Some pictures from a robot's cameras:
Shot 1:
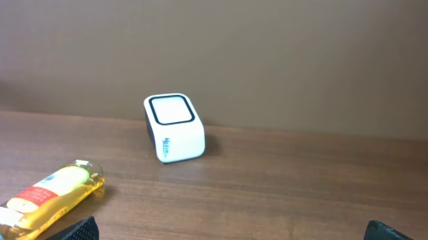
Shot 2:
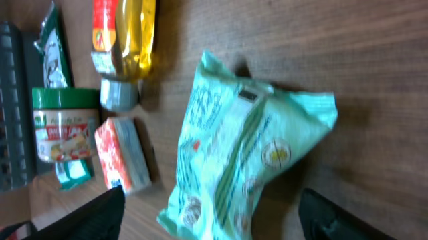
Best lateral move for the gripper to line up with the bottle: left.
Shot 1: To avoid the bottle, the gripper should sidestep right.
